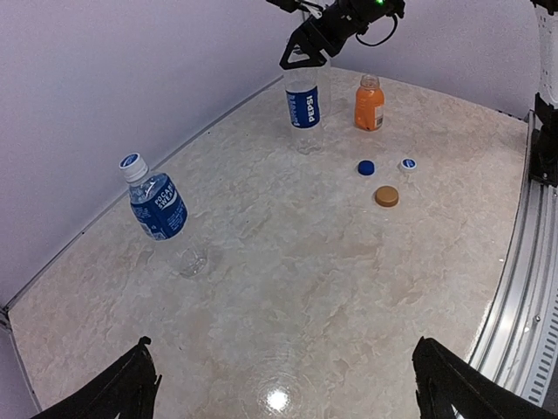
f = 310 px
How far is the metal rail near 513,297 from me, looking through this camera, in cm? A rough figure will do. Maybe 34 cm.
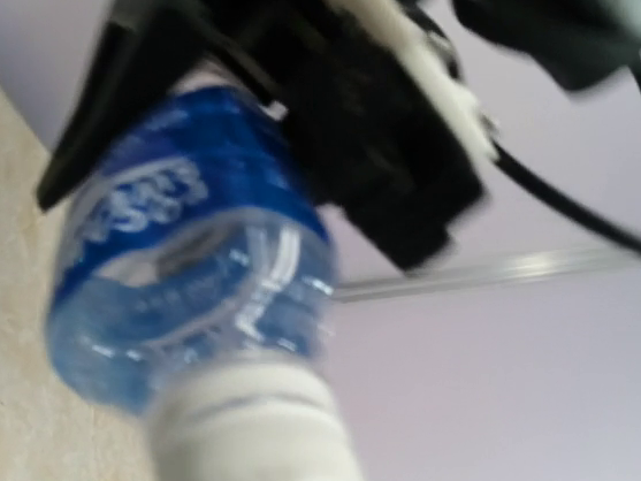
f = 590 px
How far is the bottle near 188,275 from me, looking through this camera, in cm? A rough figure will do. Maybe 9 cm.
